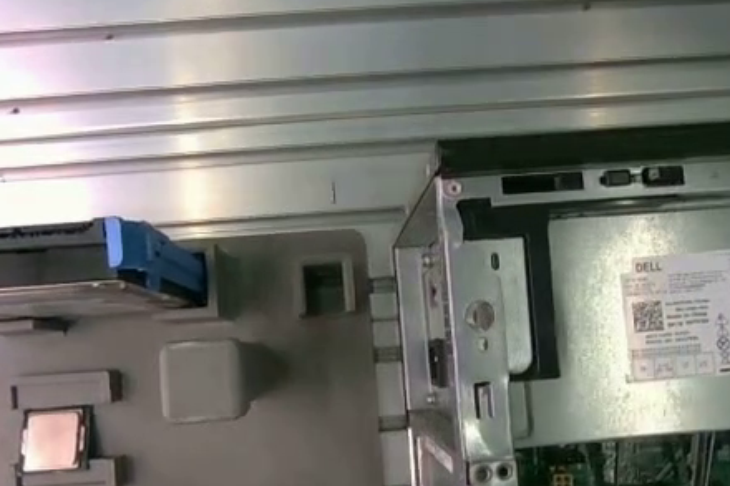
The physical width of the small square silver processor chip comes out to 3.4 centimetres.
